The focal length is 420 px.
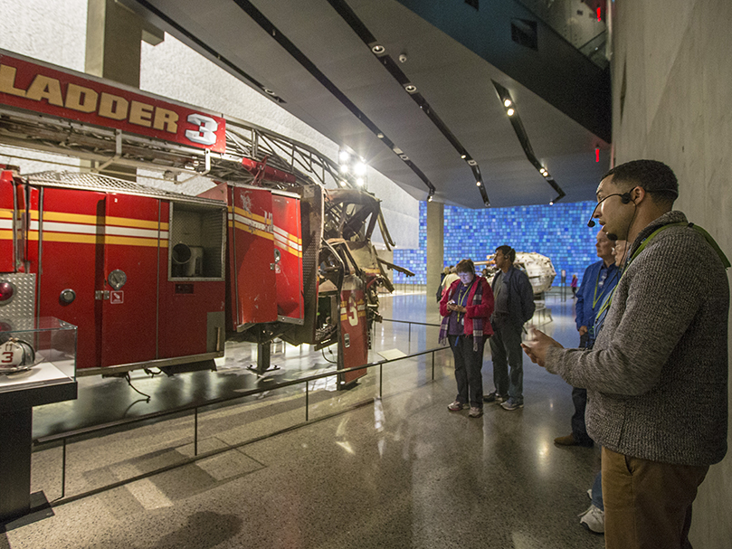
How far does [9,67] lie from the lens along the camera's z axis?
12.6ft

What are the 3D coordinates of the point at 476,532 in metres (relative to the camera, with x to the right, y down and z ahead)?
(0.71, 1.66, 2.68)

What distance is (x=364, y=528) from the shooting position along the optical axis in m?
2.73

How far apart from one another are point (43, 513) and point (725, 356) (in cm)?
399

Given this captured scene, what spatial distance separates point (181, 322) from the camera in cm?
450

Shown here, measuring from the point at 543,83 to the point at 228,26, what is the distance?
638 cm

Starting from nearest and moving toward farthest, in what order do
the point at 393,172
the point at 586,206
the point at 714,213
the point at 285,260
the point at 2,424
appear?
1. the point at 714,213
2. the point at 2,424
3. the point at 285,260
4. the point at 393,172
5. the point at 586,206

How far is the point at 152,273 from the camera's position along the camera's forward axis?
4.31 meters

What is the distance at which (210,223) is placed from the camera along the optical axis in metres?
4.97

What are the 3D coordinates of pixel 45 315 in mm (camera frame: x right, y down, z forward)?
(-2835, 360, 3733)

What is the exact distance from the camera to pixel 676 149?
255 cm

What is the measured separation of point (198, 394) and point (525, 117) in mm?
9140

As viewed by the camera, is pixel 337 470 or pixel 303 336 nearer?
pixel 337 470

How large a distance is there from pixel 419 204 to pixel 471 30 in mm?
23701

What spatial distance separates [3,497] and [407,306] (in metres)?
15.9

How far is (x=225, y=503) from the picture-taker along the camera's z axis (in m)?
3.06

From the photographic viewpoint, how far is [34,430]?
4355 mm

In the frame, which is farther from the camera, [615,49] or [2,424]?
[615,49]

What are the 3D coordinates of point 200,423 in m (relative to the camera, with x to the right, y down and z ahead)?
(-1.86, 1.68, 4.72)

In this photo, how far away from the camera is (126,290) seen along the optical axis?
13.6 ft

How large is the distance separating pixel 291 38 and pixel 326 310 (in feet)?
16.6

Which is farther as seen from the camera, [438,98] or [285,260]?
[438,98]

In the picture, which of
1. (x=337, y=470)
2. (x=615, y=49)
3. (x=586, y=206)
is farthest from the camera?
(x=586, y=206)
